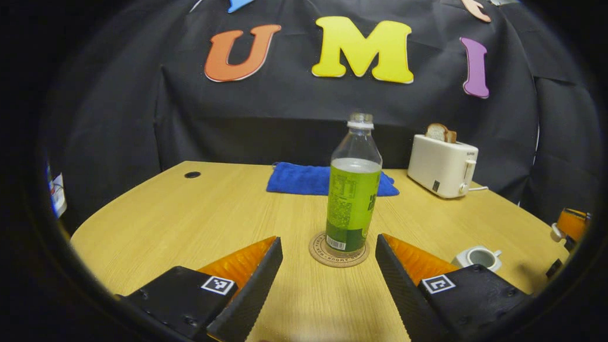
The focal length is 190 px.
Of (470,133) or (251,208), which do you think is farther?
(470,133)

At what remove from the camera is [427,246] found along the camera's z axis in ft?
0.737

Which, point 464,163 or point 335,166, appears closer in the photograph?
point 335,166

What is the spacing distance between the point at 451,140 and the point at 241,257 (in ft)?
1.804

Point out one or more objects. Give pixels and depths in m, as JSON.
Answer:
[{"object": "round coaster", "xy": [328, 255], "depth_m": 0.225}]

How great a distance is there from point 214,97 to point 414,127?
2.230 ft

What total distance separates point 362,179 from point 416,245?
18.1cm

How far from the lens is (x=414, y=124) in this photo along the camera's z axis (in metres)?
0.501

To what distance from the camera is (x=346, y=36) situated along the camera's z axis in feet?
1.399

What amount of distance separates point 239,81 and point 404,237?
0.648 m

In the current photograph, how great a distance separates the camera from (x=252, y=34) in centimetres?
46.1

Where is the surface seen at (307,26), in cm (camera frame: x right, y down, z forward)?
(-1.0, -54.5, 43.3)

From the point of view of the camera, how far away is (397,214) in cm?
32.9

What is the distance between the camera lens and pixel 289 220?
1.038ft

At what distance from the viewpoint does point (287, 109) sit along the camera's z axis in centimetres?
52.9

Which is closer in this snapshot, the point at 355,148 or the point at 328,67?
the point at 355,148

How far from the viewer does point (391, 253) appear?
106mm

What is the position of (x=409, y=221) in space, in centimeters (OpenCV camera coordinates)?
(19.9, 11.4, 30.1)
